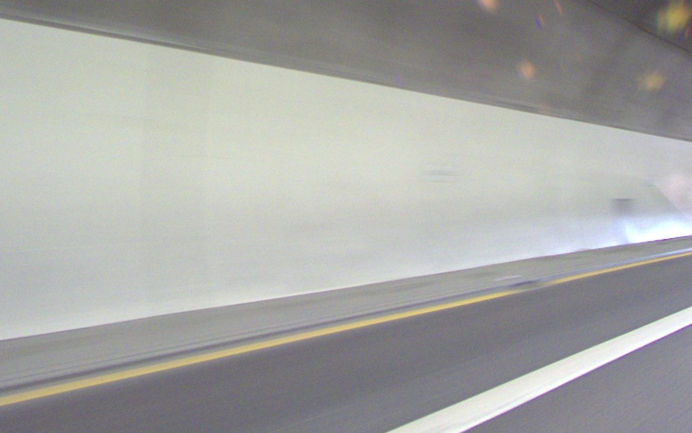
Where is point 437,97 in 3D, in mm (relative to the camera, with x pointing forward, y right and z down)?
(9385, 1554, -1969)

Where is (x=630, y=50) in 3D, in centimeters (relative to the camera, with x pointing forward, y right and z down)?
(1254, 645, -364)

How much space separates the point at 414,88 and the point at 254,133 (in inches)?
120

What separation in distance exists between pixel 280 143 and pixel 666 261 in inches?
349

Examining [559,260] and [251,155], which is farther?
[559,260]

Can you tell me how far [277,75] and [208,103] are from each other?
105cm

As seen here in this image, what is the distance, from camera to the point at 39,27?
5246 millimetres

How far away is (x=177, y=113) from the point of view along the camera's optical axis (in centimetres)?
643

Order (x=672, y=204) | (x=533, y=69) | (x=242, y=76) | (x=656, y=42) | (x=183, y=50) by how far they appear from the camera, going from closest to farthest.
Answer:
(x=183, y=50), (x=242, y=76), (x=533, y=69), (x=656, y=42), (x=672, y=204)

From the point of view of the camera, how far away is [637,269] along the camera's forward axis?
10.4 m

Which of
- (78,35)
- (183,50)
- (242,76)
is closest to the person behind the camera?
(78,35)

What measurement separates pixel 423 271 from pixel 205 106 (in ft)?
15.1

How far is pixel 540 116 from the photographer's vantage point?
11.8 m

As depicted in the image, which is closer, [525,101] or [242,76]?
[242,76]

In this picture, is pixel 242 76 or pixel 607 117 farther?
pixel 607 117

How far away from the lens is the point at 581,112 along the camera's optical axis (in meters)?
12.8

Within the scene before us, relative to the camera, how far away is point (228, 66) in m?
6.69

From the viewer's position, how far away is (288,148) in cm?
762

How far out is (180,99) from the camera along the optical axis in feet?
21.1

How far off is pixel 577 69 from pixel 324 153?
6.77 metres

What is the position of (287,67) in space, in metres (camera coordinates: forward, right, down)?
(7.24, -0.81, -1.91)

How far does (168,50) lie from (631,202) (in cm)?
1371

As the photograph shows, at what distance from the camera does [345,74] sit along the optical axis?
7.89 meters
